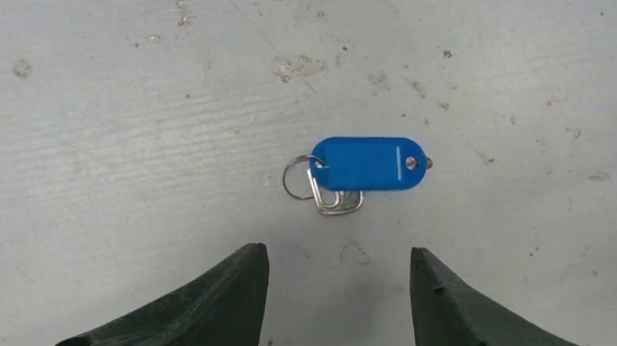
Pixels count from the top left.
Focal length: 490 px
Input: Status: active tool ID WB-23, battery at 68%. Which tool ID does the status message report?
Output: WB-23
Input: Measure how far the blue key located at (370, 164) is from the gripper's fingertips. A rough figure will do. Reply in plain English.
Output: The distance separating the blue key located at (370, 164) from the fingertips is 0.06m.
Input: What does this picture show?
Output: A blue plastic key tag with a metal ring and a bent wire piece lies on a worn, pale surface, with two dark gripper fingers at the bottom edge.
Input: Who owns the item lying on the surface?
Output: Can't tell from the photo
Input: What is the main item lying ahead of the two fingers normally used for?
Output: Labelling keys
